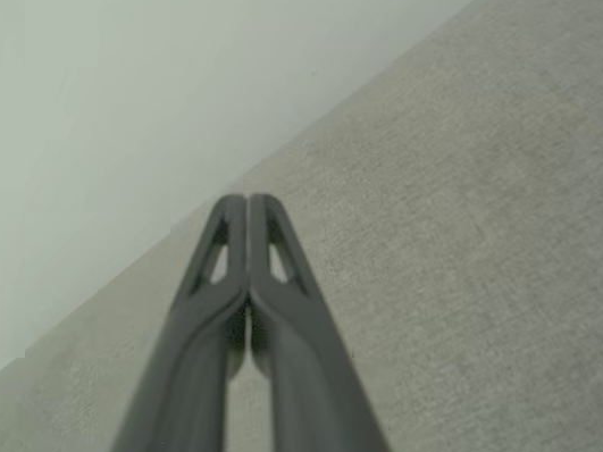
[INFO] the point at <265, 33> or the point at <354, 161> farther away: the point at <265, 33>
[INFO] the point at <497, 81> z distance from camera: 32.1 cm
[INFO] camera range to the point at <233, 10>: 59.3 cm
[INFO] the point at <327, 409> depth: 6.6 cm
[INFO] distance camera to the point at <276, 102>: 66.0 cm
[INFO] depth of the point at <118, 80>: 62.8 cm
